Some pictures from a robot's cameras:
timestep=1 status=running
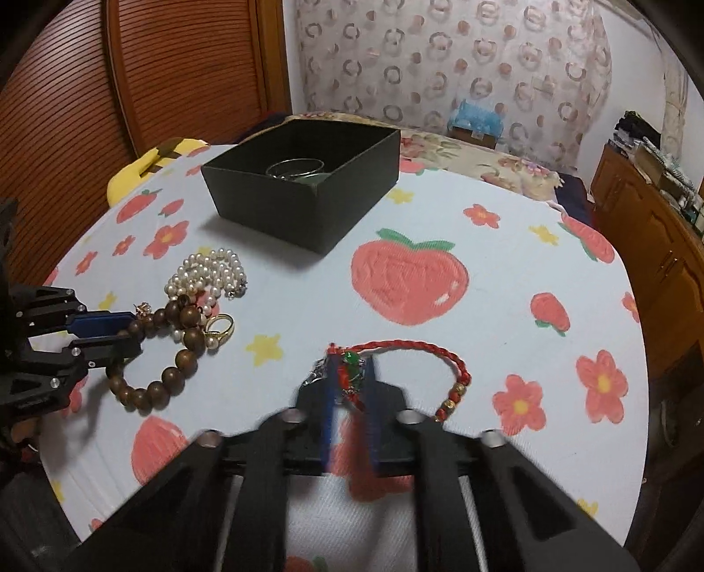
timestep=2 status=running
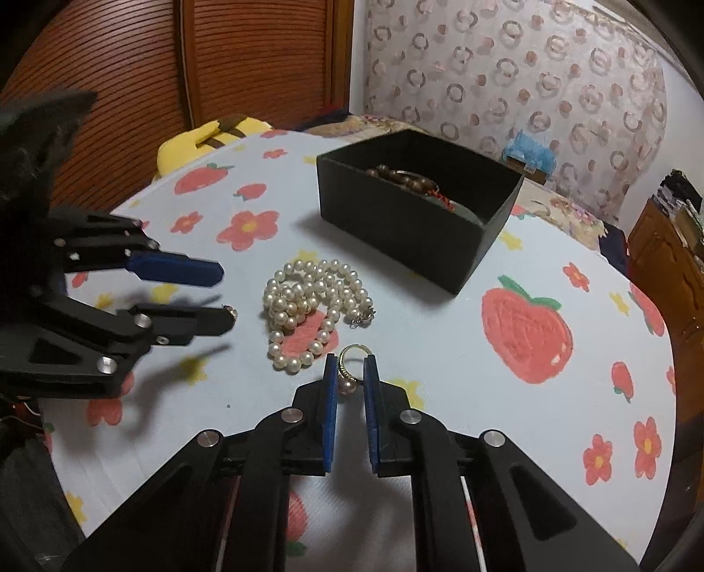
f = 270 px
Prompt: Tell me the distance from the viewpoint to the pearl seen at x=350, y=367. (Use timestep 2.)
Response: About 13.8 cm.

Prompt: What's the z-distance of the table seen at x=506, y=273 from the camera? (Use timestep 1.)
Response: About 17.3 cm.

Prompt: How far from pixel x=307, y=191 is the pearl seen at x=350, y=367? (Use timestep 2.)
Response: About 18.5 cm.

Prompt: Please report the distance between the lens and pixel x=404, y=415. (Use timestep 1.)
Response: About 7.8 cm.

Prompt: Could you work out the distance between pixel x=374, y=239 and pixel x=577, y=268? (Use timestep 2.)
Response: About 20.7 cm.

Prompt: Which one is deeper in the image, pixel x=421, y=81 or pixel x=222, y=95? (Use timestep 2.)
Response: Pixel x=421, y=81.

